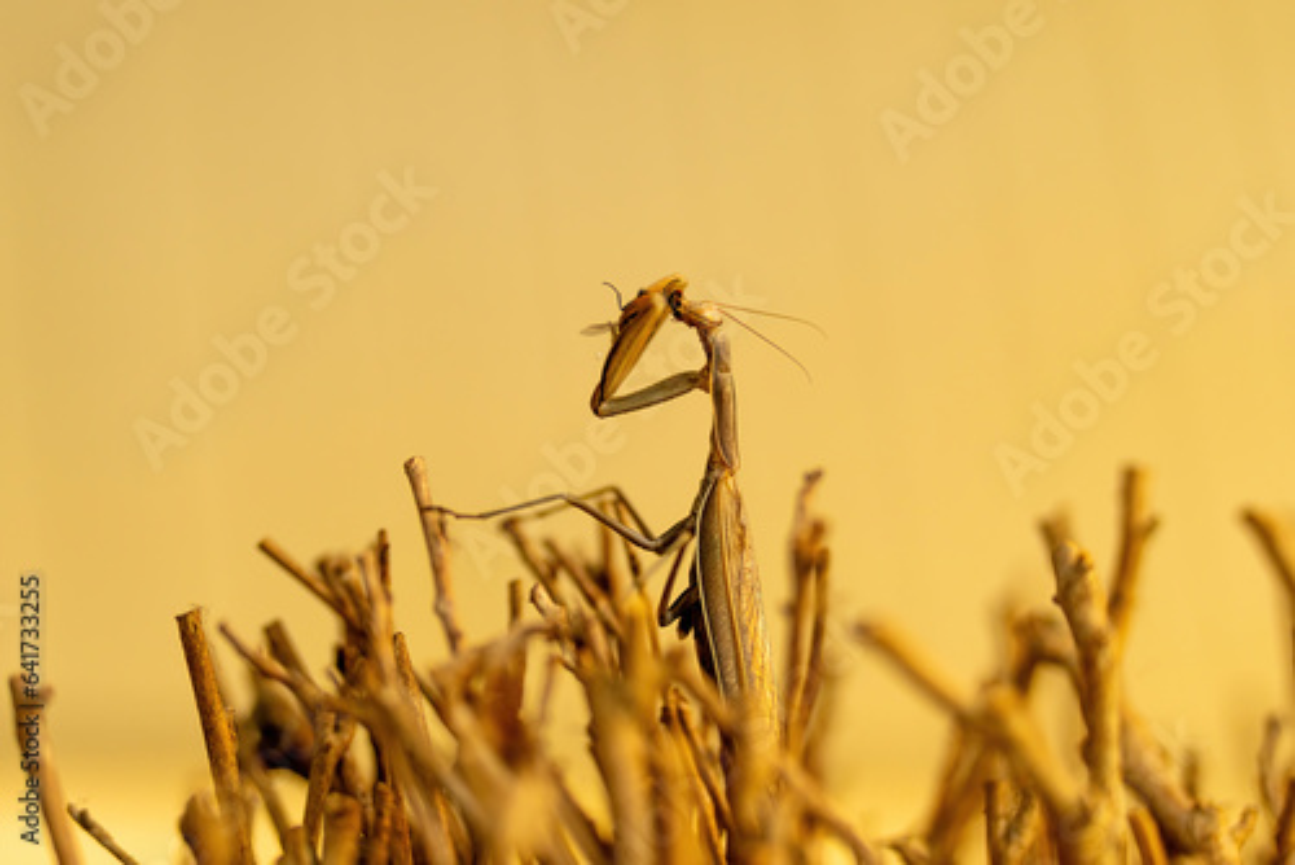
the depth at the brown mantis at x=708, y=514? 24.6 centimetres.
